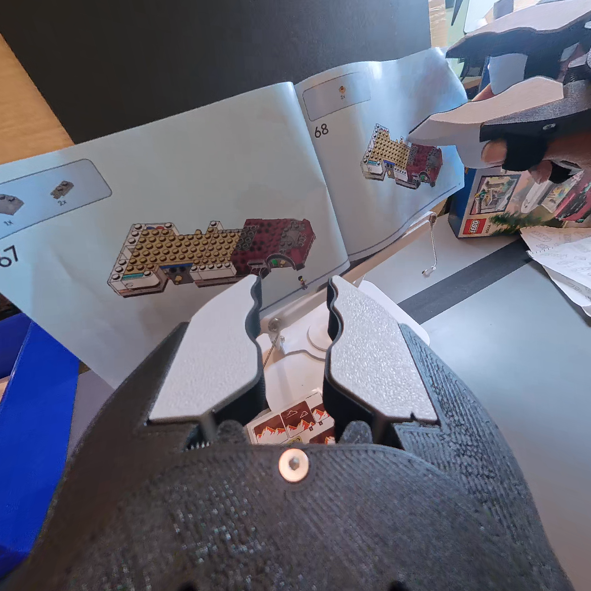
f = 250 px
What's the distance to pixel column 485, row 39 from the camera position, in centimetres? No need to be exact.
~20cm.
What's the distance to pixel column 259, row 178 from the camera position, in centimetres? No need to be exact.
~15cm.
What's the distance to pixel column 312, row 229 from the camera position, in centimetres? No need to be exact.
~18cm.
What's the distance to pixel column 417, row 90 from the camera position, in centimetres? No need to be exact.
~20cm.
